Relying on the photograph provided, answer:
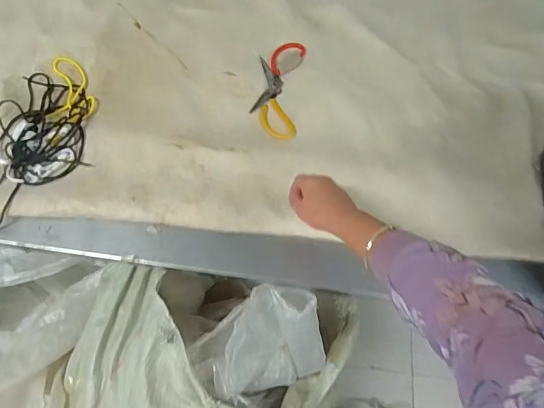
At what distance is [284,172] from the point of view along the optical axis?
0.71 m

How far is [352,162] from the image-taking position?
75.0cm

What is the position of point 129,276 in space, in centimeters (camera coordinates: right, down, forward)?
(-31.8, 16.0, 87.1)

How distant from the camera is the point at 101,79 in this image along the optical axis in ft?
2.64

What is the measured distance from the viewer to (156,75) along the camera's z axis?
0.83m

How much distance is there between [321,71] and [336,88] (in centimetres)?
5.2

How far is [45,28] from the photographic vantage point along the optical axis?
0.83 m

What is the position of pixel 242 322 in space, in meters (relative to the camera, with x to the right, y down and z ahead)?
(-0.050, 0.203, 0.683)

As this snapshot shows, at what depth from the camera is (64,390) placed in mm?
869

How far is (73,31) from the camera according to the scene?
0.83 meters

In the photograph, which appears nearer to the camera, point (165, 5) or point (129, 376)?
point (129, 376)

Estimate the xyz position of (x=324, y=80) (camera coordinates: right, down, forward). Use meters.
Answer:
(0.110, -0.262, 0.849)

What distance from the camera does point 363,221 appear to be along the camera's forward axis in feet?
1.70

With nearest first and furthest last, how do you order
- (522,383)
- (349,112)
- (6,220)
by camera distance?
(522,383) < (6,220) < (349,112)

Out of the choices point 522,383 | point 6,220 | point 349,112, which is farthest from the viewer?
point 349,112

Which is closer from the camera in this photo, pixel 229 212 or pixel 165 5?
pixel 229 212

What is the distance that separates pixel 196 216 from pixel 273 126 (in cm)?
24.7

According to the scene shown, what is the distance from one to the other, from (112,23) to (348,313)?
2.786 feet

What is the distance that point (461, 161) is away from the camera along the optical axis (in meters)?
0.79

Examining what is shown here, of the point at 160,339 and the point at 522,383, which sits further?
the point at 160,339

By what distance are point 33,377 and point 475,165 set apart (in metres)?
1.07

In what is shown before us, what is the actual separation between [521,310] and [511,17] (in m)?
0.88

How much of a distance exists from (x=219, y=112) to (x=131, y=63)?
0.22 metres
